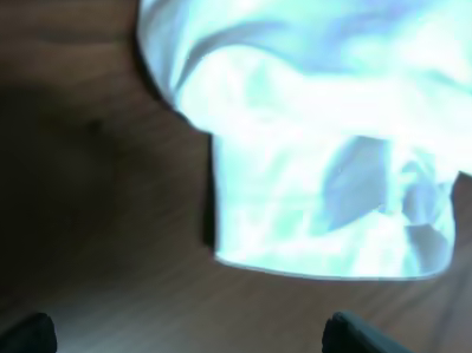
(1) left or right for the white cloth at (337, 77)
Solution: right
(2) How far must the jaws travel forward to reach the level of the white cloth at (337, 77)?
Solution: approx. 9.4 cm
